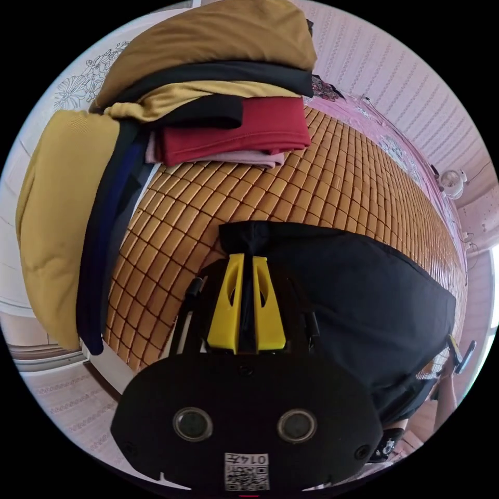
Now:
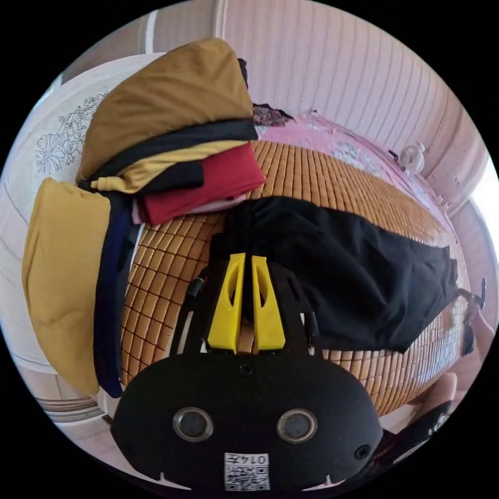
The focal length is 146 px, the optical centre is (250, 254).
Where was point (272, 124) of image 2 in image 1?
[321, 95]
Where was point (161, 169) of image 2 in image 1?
[192, 97]
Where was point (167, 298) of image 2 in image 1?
[168, 254]
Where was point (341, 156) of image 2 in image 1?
[387, 150]
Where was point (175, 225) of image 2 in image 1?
[195, 171]
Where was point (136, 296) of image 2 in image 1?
[134, 246]
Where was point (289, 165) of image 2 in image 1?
[335, 139]
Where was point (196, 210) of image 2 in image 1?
[223, 157]
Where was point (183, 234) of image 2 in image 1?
[201, 182]
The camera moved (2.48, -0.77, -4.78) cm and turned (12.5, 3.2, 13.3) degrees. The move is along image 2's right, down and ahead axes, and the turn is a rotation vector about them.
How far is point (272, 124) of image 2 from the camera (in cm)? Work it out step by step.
Same point in image 1: (321, 95)
Lens distortion: too large to triangulate
Depth: about 71.7 cm
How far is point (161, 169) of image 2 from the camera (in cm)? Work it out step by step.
Same point in image 1: (192, 97)
Lens distortion: too large to triangulate
Depth: about 19.3 cm
